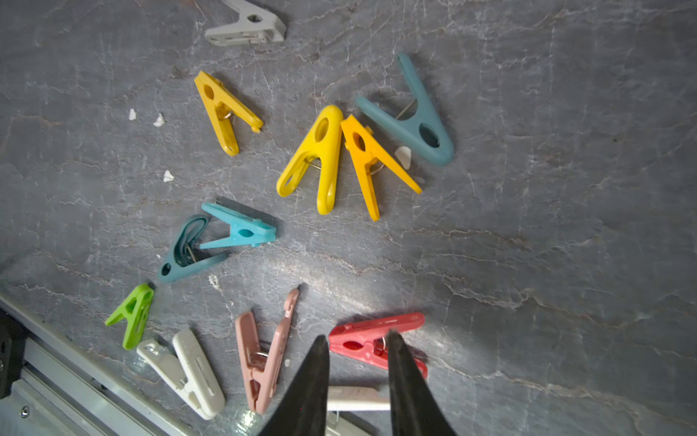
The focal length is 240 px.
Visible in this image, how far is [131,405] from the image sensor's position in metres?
0.204

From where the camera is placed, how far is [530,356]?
0.124 meters

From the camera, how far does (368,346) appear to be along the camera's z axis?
136 mm

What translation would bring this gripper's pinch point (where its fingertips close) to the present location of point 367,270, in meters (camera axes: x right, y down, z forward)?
(0.008, -0.018, 0.052)

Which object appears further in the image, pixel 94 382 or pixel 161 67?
pixel 94 382

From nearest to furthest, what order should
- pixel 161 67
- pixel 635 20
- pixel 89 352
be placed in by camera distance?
pixel 635 20, pixel 161 67, pixel 89 352

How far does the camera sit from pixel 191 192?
18.3 centimetres

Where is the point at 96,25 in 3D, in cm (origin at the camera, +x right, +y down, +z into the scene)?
(-22.0, -14.8, 20.9)

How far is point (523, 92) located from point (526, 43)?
23 millimetres

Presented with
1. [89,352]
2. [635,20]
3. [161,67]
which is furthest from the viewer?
[89,352]

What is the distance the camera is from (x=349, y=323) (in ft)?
0.479

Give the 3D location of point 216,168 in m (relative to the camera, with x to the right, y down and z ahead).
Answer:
(-0.098, -0.029, 0.176)

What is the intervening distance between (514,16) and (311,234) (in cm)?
15.4

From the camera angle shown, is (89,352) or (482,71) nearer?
(482,71)

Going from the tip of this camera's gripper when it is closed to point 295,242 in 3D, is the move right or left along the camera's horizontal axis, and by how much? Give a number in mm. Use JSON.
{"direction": "left", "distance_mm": 38}

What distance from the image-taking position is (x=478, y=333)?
5.15 inches

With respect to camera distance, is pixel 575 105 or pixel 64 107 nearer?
pixel 575 105

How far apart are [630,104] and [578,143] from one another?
0.025m

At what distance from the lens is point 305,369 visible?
3.17 inches

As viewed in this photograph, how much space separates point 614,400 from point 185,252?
25.7cm

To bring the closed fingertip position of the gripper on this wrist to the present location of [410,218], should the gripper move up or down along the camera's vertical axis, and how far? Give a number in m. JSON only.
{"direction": "up", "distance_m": 0.047}

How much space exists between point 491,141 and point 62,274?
36.5 centimetres

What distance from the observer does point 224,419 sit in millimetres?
179

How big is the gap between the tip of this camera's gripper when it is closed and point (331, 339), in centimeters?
5.2

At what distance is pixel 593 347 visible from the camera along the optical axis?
11.7cm

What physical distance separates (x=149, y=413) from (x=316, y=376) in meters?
0.216

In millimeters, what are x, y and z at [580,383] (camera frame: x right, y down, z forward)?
(110, 78, 119)
